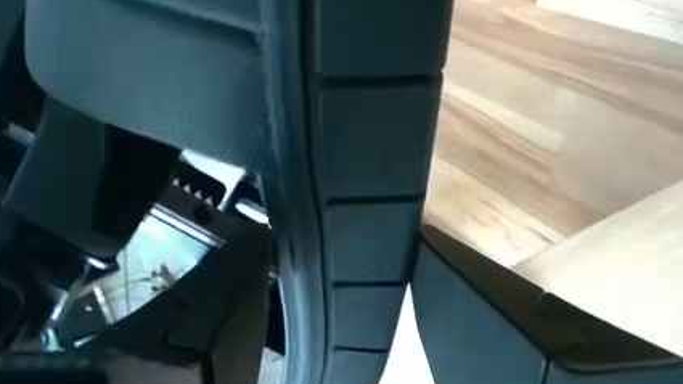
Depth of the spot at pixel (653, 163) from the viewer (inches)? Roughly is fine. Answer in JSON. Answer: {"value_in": 15}
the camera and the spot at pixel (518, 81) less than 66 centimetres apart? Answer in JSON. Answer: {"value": true}
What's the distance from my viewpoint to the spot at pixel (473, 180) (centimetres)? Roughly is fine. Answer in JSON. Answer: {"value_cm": 51}
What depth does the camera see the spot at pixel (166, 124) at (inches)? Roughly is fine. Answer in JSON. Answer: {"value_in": 3}
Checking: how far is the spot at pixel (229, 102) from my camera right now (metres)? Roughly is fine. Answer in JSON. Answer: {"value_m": 0.08}
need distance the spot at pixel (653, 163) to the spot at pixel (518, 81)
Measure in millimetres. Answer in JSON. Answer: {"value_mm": 121}
